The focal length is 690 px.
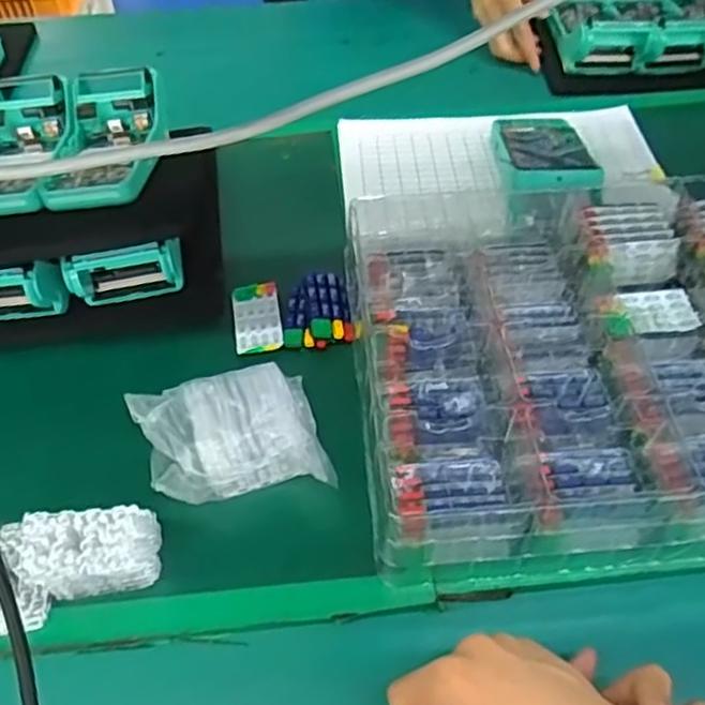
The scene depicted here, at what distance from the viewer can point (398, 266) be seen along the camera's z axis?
0.538 metres

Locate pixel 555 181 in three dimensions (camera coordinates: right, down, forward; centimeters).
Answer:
(16.6, -14.0, 56.2)

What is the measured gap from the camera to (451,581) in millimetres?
411

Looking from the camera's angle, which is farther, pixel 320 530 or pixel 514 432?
pixel 320 530

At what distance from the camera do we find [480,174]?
648 millimetres

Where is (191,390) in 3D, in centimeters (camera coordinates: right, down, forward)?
(-10.9, 2.6, 46.5)

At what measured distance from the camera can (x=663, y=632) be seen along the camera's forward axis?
1.469ft

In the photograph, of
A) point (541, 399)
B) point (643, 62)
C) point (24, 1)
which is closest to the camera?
point (541, 399)

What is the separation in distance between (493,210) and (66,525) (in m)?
0.417

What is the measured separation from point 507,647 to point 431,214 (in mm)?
380

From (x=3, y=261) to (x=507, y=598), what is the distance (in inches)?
18.58

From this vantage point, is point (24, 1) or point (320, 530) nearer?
point (320, 530)

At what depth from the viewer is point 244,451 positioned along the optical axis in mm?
440

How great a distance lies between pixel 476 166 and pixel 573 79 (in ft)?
0.762

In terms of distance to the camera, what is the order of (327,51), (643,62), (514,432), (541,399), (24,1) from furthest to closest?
(24,1) > (327,51) > (643,62) > (541,399) > (514,432)

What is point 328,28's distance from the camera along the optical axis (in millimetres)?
906

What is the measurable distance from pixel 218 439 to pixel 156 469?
0.148ft

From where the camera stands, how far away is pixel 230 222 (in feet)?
2.050

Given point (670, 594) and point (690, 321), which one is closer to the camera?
point (670, 594)

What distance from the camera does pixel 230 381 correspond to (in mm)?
471

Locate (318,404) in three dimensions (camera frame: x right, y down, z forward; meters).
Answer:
(-0.025, 0.038, 0.506)

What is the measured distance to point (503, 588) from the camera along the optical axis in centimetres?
41.6

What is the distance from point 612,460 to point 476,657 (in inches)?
6.28
